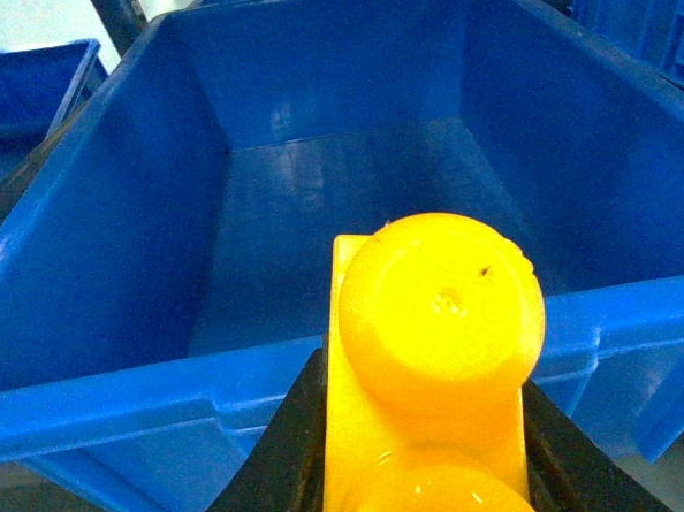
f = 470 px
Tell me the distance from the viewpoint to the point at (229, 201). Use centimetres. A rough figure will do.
55 centimetres
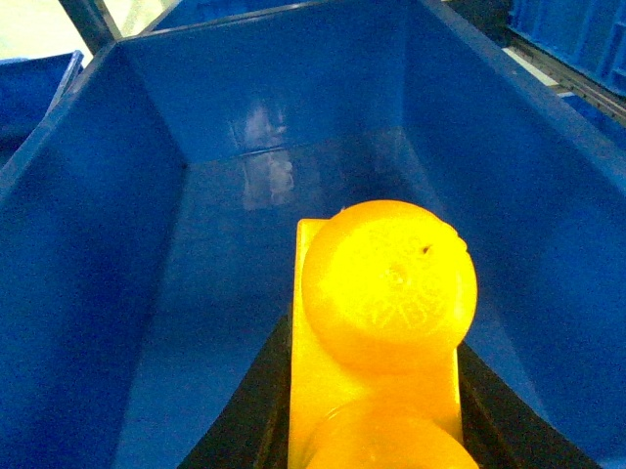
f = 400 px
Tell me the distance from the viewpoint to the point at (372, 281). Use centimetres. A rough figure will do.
6 centimetres
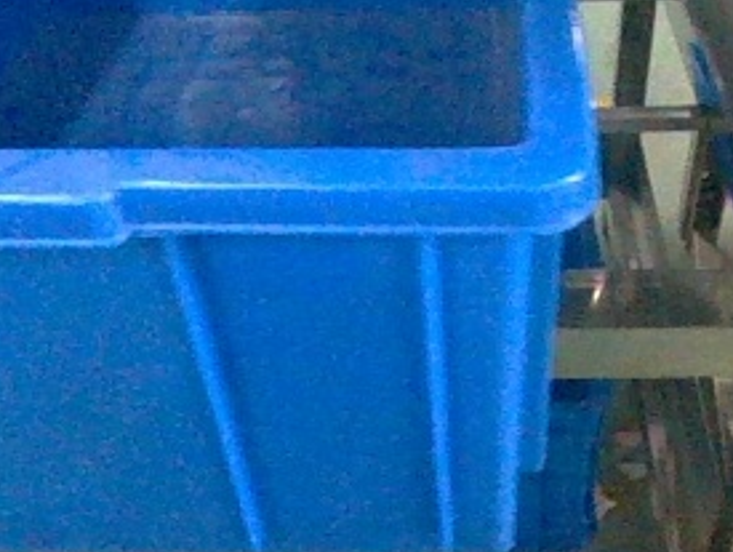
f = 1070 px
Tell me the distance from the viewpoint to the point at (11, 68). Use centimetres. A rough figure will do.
71 centimetres
